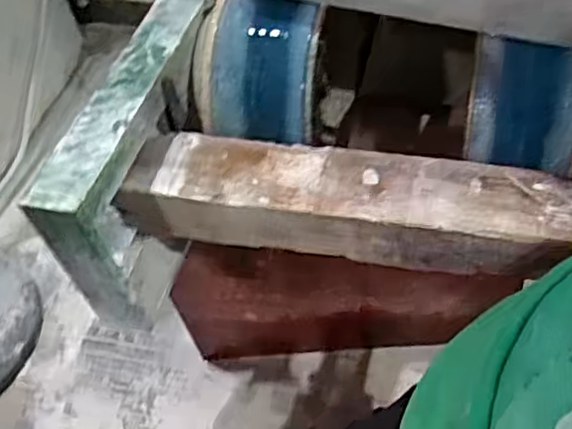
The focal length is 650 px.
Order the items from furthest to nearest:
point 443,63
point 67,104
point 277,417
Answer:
1. point 67,104
2. point 443,63
3. point 277,417

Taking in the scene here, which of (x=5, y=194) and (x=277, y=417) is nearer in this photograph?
(x=277, y=417)

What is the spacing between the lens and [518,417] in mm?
364

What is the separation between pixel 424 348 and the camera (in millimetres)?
1261

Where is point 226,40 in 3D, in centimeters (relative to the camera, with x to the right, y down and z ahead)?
(-6.7, -20.1, 75.5)

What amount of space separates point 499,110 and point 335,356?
28.08 inches

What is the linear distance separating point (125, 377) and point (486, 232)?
90.6 centimetres

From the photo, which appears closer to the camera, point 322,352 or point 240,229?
point 240,229

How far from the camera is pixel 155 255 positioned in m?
0.868

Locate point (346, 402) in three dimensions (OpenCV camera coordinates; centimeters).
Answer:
(11.6, 35.5, 122.0)

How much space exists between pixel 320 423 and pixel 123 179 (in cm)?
67.4

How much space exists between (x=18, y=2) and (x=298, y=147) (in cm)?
125.8

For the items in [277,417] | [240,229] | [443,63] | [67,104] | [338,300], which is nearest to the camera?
[240,229]

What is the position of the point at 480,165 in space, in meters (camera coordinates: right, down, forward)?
(0.218, -0.055, 0.702)

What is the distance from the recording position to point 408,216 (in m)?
0.674

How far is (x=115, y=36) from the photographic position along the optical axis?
192.2cm

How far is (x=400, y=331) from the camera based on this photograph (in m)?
1.226

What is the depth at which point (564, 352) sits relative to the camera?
0.350m

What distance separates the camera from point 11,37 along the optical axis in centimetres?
173.4

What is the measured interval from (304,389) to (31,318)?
588 mm

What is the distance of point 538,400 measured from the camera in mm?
353

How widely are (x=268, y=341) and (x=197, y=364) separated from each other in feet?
0.517

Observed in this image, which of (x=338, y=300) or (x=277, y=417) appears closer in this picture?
(x=338, y=300)
